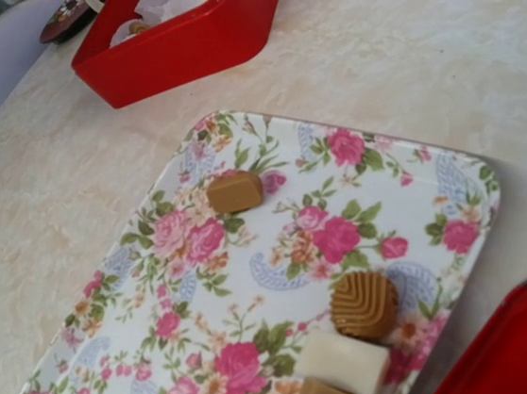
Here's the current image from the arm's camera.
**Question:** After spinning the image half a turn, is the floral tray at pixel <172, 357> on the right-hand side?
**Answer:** Yes

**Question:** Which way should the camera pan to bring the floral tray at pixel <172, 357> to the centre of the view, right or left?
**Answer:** Left

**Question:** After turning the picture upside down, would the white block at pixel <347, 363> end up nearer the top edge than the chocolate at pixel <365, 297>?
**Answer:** Yes

